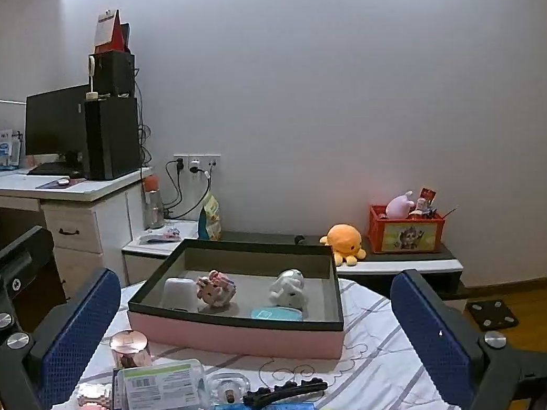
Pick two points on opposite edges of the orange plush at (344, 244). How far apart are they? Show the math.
Real span ≈ 18.1 cm
Edges: (332, 226), (357, 263)
Span in the image = √((357 - 332)² + (263 - 226)²) = 45 px
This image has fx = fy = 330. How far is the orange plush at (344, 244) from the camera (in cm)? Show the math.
Depth = focal length × real span / span in the image = 330 × 18.1 / 45 = 132.7 cm
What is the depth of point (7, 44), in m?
1.667
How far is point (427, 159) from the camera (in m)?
1.388
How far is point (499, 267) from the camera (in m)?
1.412
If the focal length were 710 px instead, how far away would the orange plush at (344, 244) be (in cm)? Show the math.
Depth = focal length × real span / span in the image = 710 × 18.1 / 45 = 285.6 cm
